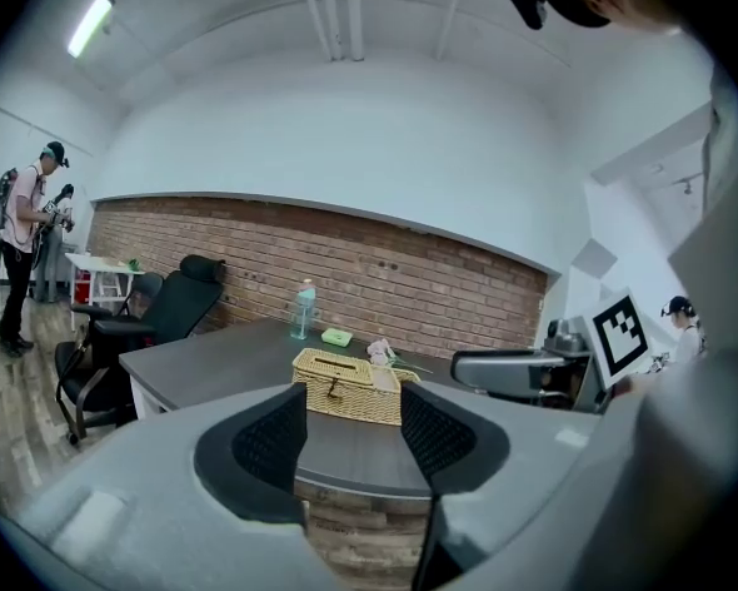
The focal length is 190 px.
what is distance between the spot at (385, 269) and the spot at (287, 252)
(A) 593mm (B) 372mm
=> A
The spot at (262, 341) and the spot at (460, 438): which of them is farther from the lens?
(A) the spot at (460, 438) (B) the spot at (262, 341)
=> B
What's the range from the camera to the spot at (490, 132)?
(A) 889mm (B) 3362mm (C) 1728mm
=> A
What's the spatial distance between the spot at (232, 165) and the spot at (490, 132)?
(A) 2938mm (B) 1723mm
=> B
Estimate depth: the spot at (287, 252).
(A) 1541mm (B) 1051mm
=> B
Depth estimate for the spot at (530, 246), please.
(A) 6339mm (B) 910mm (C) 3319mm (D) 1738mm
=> B
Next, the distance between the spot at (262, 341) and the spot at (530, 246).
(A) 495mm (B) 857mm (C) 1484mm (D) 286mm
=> C
